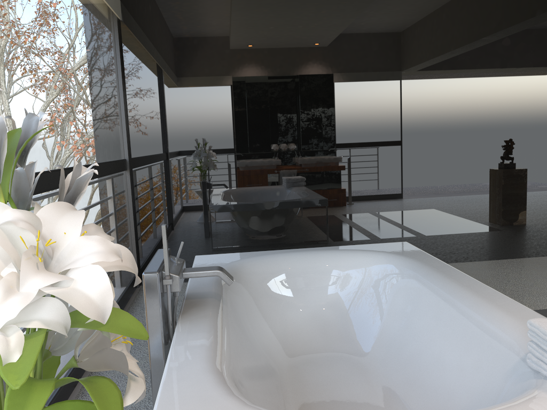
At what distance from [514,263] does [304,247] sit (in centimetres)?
186

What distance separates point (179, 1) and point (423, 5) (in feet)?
6.68

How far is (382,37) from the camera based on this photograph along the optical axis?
400 cm

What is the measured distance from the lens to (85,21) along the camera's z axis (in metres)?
5.85

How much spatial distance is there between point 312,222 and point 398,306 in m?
1.73

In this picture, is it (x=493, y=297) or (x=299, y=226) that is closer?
(x=493, y=297)

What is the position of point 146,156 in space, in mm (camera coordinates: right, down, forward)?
(-1054, -361, 3919)

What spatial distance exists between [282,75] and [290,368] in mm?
2451

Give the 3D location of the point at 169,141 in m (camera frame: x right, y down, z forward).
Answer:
(-0.87, -0.49, 3.92)

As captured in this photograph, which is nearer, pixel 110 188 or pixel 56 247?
pixel 56 247

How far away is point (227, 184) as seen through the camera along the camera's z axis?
401 cm

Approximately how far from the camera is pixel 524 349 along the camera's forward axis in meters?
1.51

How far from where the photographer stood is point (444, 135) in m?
4.15

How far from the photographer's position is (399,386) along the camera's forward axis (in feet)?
6.90

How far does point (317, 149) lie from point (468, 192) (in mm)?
1433

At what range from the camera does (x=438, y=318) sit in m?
2.07

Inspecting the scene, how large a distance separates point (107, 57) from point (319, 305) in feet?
16.4

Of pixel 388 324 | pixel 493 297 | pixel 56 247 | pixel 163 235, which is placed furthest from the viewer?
pixel 388 324

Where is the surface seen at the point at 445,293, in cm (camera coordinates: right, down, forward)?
(76, 41, 208)

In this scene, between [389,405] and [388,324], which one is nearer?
[389,405]

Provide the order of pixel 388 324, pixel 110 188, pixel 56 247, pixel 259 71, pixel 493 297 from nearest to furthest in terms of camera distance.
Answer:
1. pixel 56 247
2. pixel 493 297
3. pixel 388 324
4. pixel 259 71
5. pixel 110 188

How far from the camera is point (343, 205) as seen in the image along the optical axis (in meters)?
4.14

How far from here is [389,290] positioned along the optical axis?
2567 mm
